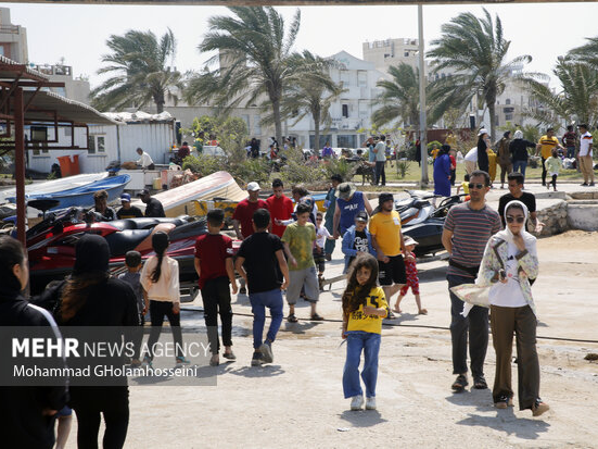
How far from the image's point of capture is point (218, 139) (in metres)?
29.0

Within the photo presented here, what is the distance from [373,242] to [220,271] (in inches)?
96.0

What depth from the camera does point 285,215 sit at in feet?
37.6

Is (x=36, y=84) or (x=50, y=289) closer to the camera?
(x=50, y=289)

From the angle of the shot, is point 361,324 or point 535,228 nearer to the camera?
point 361,324

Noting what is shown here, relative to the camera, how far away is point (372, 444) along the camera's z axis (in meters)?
5.45

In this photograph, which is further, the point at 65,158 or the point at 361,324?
the point at 65,158

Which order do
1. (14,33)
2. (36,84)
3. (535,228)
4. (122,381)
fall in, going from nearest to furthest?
(122,381) → (535,228) → (36,84) → (14,33)

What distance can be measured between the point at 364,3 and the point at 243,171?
21.6 meters

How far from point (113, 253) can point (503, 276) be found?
5.89 meters

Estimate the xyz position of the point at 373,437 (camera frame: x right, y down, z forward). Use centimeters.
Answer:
(52, 147, 559)

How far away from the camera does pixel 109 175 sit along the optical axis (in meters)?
25.9

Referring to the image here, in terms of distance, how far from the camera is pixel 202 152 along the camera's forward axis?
1414 inches

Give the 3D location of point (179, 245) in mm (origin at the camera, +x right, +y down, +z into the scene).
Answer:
(-1624, 281, 11037)

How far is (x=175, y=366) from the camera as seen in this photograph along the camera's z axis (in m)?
7.94

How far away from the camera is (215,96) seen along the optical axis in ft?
133

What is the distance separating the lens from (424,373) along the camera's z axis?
751 cm

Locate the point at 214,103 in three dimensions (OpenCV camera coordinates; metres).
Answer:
(-4.13, -5.88, 39.57)

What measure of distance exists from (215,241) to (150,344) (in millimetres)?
1161

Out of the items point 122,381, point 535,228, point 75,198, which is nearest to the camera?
point 122,381

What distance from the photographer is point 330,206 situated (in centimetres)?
1297

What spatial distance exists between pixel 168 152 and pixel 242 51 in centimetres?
587

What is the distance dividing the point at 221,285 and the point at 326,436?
2.67 m
